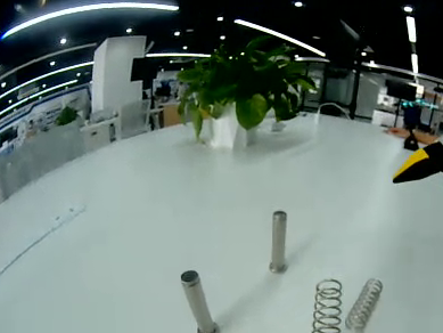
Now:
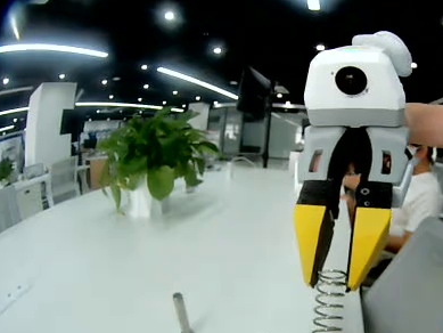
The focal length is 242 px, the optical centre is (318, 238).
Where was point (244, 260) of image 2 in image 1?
[344, 196]
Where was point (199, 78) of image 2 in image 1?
[280, 31]
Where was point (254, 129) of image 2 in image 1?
[337, 85]
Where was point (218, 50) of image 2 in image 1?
[300, 4]
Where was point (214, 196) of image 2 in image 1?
[304, 135]
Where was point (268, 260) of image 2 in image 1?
[370, 201]
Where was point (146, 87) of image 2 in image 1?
[222, 38]
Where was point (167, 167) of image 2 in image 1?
[260, 95]
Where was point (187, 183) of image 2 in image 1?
[277, 118]
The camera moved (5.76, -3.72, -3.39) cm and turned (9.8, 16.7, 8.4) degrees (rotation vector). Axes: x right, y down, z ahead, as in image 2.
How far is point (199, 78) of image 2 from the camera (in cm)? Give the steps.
Same point in image 1: (280, 31)
Lens distortion: too large to triangulate
Estimated depth ≈ 391.4 cm
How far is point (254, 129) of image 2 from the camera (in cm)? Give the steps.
Same point in image 1: (337, 85)
Lens distortion: too large to triangulate
Estimated depth ≈ 510.9 cm
